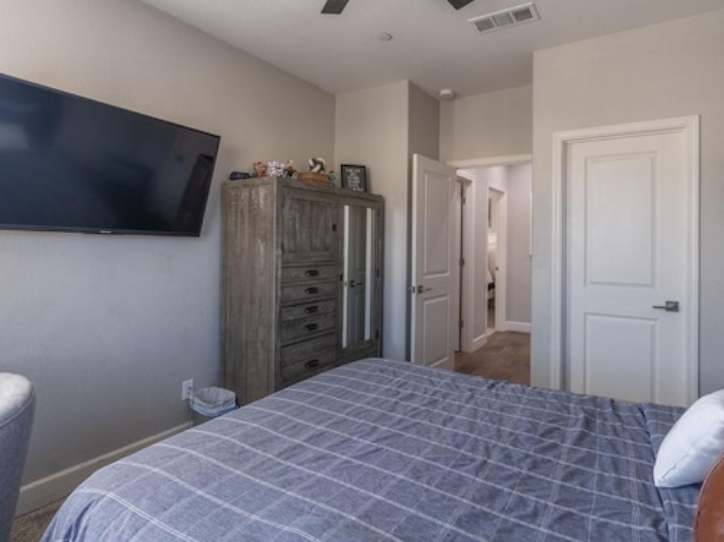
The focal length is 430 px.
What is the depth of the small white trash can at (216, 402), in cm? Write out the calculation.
Edge pixels: (190, 402), (237, 403)
Physical size ≈ 30.5 cm
Size in pixels = sqrt((237 - 190)^2 + (403 - 402)^2) = 47 px
Depth = focal length * physical size / size in pixels = 430 * 30.5 / 47 = 279.0 cm
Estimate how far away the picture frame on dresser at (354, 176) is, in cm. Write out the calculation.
Edge pixels: (340, 178), (368, 178)
Physical size ≈ 25.3 cm
Size in pixels = 368 - 340 = 28 px
Depth = focal length * physical size / size in pixels = 430 * 25.3 / 28 = 388.5 cm
